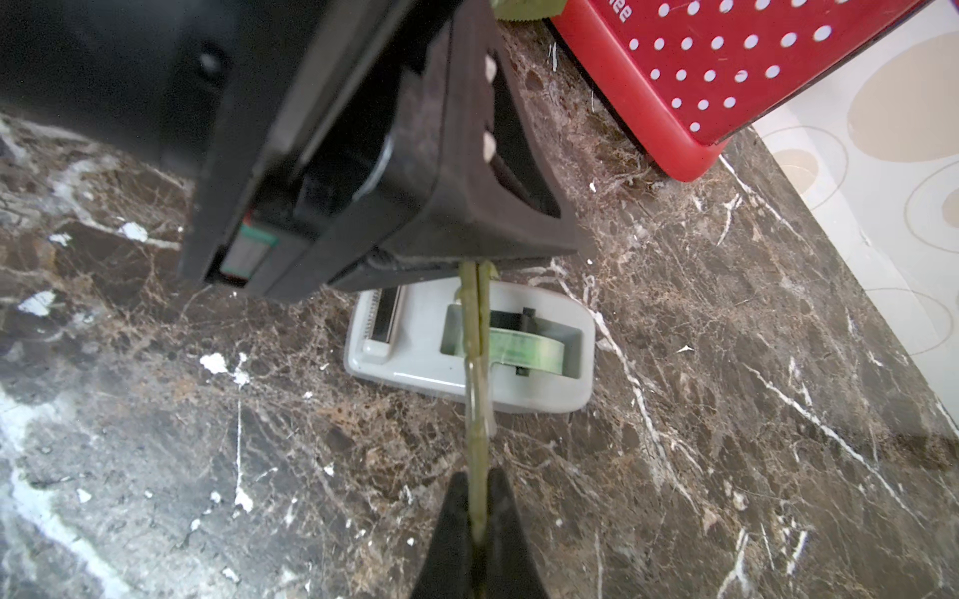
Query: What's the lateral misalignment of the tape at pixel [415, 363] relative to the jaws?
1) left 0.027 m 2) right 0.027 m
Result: 1
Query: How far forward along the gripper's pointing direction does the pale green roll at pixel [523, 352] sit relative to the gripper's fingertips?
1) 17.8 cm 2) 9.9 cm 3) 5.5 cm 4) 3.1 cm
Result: 3
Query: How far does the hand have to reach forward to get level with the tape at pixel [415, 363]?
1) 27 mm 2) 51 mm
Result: 2
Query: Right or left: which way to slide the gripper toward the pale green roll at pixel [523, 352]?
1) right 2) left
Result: 1
